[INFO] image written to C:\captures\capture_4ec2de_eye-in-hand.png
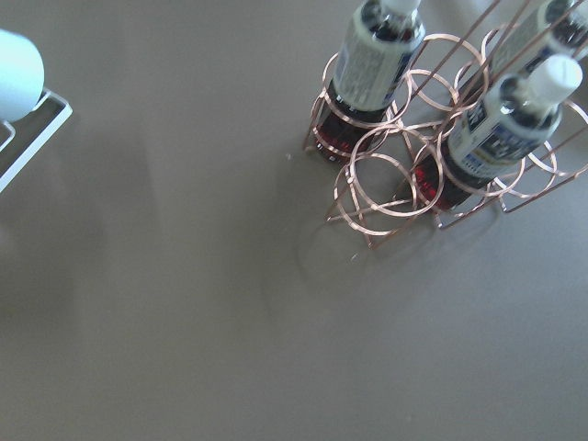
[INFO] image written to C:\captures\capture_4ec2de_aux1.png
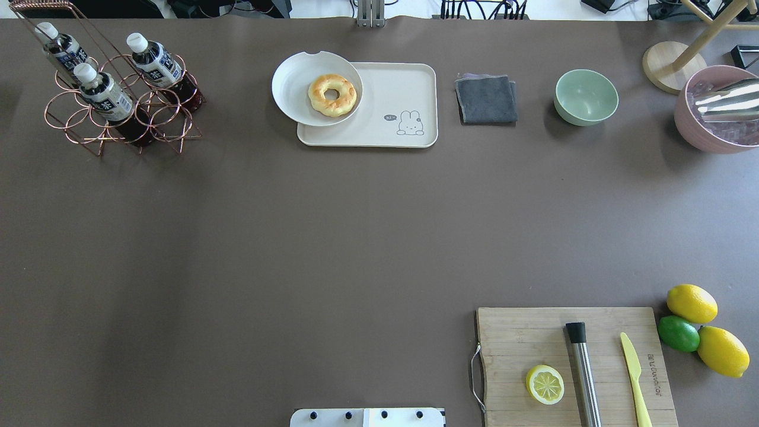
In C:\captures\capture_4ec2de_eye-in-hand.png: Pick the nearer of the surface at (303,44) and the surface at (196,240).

The surface at (196,240)

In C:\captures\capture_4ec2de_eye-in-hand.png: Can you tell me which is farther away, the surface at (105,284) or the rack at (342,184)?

The rack at (342,184)

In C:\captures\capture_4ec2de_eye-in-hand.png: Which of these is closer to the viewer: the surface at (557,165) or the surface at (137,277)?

The surface at (137,277)

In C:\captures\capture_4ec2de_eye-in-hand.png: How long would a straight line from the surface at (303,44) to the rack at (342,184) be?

0.195 m

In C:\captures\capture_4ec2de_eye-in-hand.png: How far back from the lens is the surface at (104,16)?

0.519 m

